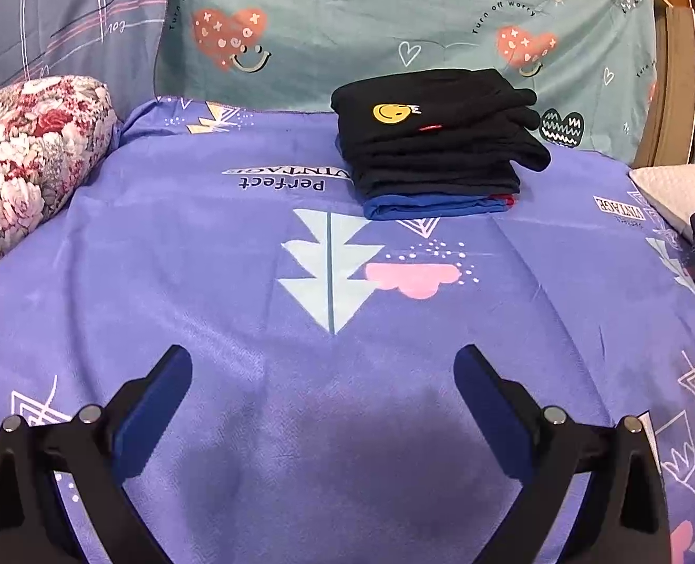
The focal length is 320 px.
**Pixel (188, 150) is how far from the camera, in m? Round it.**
0.42 metres

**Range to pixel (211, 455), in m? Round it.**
0.15 metres

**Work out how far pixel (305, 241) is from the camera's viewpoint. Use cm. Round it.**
31 centimetres

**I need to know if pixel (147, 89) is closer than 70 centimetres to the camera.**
yes

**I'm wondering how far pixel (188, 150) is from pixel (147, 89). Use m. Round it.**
0.19 metres

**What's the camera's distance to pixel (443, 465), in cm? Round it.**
16 centimetres

